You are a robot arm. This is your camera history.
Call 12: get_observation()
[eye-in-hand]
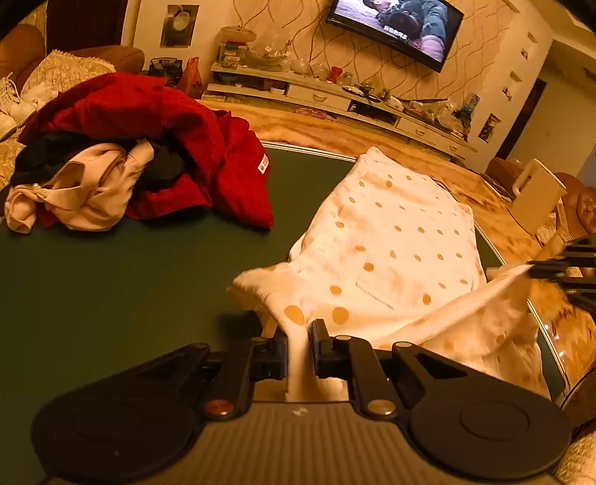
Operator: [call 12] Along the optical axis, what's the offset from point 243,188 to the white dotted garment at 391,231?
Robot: 5.9 cm
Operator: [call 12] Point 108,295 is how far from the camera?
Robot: 20.4 cm
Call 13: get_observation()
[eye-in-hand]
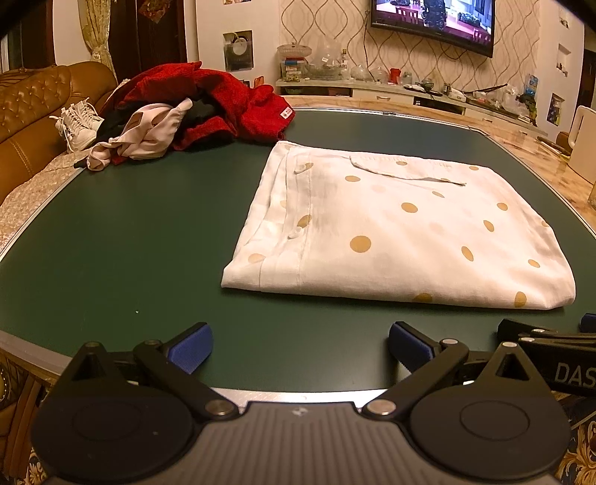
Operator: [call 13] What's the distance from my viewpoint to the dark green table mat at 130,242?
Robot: 21.7 cm
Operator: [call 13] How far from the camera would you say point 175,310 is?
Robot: 16.5 cm
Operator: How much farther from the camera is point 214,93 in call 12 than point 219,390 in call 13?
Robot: 162.1 cm
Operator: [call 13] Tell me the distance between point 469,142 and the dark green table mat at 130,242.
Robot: 58.7 cm
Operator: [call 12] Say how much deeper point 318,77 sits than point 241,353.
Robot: 190.8 cm
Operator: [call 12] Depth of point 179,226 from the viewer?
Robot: 28.8 cm
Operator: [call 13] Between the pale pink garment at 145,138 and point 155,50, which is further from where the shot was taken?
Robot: point 155,50
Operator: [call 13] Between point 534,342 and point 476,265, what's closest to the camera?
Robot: point 534,342
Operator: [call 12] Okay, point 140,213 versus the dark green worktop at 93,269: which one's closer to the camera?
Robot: the dark green worktop at 93,269
